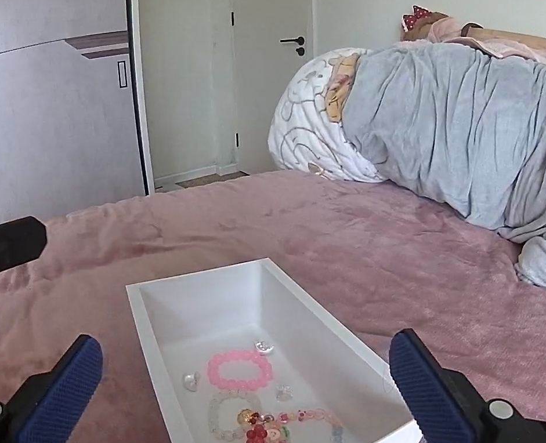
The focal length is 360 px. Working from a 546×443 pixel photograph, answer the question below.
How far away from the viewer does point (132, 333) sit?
42.7 centimetres

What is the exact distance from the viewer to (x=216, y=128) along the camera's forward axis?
2.687 m

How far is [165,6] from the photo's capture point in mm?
2056

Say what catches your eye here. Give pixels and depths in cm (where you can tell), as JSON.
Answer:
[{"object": "white tray", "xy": [369, 368], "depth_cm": 27.4}, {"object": "pink bracelet", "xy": [239, 370]}, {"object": "multicolored bracelet", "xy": [311, 437]}, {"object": "pink bed", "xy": [507, 327], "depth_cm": 41.5}, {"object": "clear bracelet", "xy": [230, 417]}]

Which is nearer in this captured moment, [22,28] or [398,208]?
[398,208]

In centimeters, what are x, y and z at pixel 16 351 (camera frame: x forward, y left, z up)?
(35.7, 33.5, -17.1)

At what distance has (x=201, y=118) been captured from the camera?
8.440 ft

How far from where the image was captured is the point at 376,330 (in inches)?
17.90

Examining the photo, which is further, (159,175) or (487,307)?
(159,175)

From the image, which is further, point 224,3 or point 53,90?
point 224,3

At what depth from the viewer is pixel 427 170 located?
2.583 ft

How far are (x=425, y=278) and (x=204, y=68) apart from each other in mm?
2351

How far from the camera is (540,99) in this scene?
23.39 inches

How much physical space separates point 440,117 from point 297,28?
4.777ft

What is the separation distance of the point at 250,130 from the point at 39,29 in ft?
5.398

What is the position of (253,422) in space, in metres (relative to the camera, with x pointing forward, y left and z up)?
(0.318, 0.016, -0.202)

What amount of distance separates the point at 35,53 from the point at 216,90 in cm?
147.4

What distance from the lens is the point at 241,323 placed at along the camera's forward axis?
0.470 m
